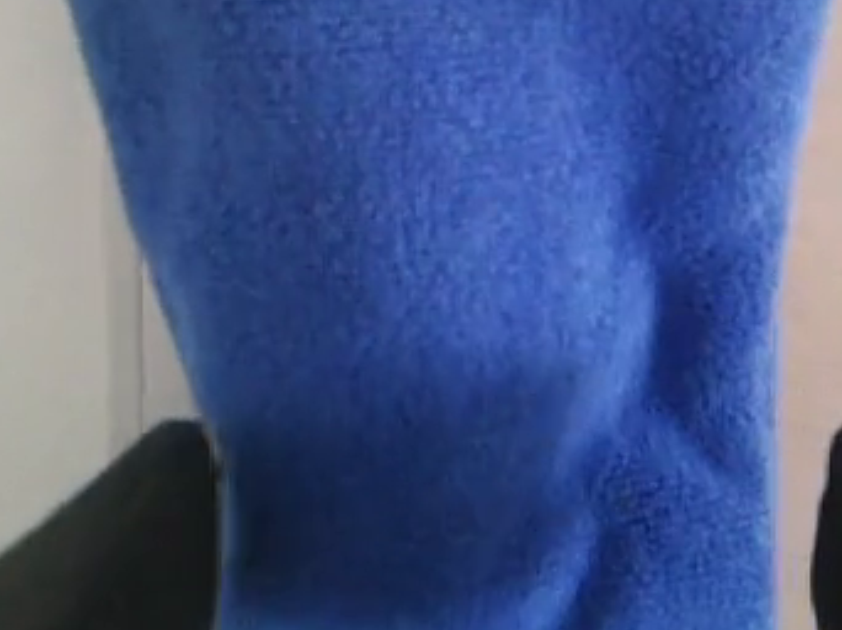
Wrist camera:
Q: am I lined up on the blue cloth at 488,136 to within 2 inches
Return a boolean.
A: True
Q: Report the distance the blue cloth at 488,136 lies ahead of the fingertips along the gripper's heading.
A: 0.5 inches
